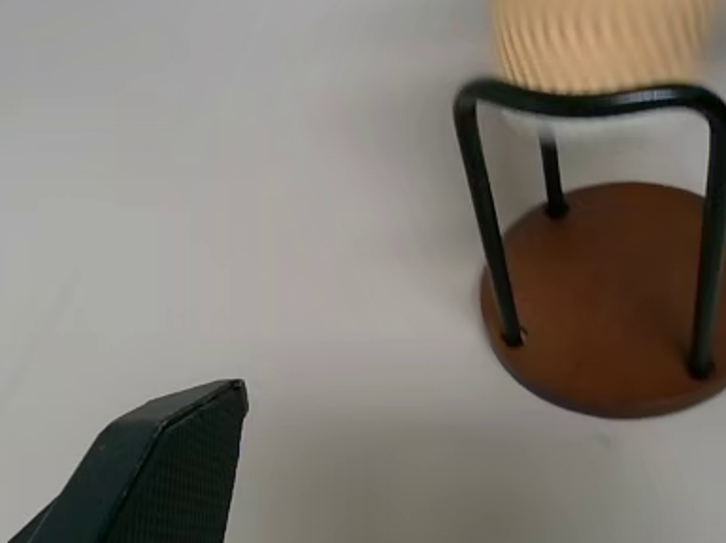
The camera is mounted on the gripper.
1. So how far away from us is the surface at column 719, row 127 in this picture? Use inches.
6.8 inches.
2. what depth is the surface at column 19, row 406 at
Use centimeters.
31.4 centimeters.
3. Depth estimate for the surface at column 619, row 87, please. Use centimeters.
18.5 centimeters.
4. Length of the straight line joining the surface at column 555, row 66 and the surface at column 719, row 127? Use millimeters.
42 millimeters.
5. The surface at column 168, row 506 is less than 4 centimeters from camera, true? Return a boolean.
False
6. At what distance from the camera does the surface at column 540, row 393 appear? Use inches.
9.8 inches.
